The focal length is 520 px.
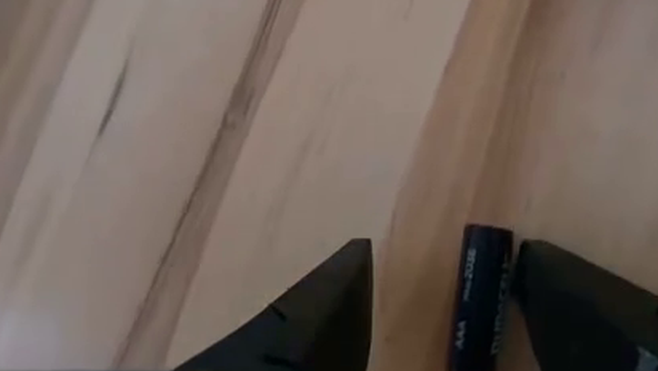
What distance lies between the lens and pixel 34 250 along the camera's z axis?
0.507ft

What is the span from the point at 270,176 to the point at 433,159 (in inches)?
1.59

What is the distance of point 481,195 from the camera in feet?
0.353

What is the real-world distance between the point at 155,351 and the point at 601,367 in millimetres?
104

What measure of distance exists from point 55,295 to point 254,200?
0.064m

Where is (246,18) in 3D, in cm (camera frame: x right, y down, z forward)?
(-2.1, -4.4, 13.8)

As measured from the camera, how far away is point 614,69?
10.0 centimetres

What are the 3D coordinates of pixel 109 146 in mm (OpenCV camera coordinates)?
(-59, -11, 150)

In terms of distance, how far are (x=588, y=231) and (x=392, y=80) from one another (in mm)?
55

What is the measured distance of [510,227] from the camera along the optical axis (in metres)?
0.104

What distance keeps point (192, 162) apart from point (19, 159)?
0.196ft

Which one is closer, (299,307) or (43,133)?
(299,307)

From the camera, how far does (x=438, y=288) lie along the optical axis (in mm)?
109

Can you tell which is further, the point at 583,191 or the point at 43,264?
the point at 43,264

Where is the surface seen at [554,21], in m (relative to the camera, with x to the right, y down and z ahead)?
(0.049, -0.036, 0.106)

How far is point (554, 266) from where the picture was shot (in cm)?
8.5

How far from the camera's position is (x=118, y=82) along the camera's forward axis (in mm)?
152

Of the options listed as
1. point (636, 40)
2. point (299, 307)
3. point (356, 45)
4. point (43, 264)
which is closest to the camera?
point (299, 307)

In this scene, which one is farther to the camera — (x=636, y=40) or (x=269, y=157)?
(x=269, y=157)

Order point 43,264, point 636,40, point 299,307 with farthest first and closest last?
point 43,264 > point 636,40 > point 299,307

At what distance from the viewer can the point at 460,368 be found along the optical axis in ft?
0.325

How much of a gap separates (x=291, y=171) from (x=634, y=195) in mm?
76

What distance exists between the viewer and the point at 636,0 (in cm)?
10.0
